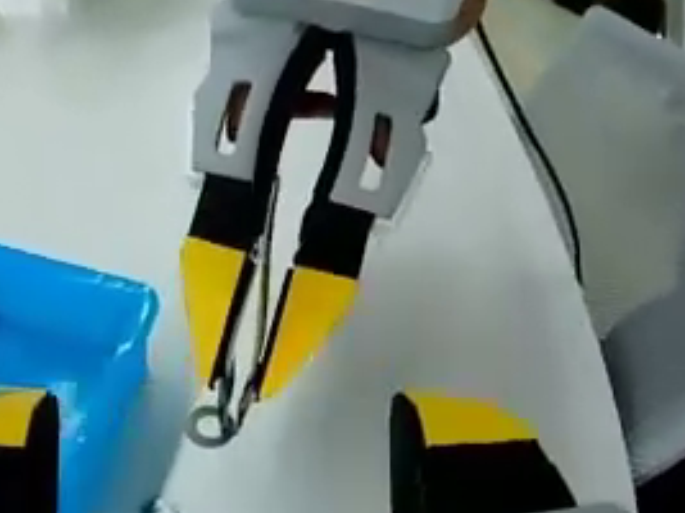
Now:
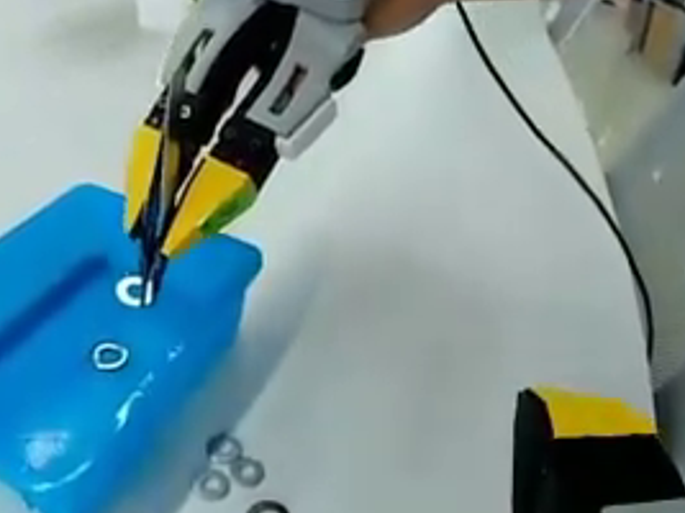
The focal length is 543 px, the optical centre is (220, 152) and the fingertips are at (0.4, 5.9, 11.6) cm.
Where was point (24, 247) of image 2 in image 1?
out of view
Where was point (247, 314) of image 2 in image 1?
[153, 360]
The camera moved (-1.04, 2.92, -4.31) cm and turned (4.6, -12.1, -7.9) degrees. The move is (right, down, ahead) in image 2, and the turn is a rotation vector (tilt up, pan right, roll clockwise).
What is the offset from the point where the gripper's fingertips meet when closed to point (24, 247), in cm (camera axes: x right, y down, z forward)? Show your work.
Same point in image 1: out of view, so can't triangulate
Estimated depth ≈ 27.8 cm
Right of the camera ≈ -10.7 cm
Down from the camera ≈ 5.2 cm
Offset = (right, down, depth) − fingertips = (-10.7, 5.2, 27.8) − (0.4, 5.9, 11.6) = (-11.1, -0.7, 16.2) cm
Would closing now pinch that exact spot? no
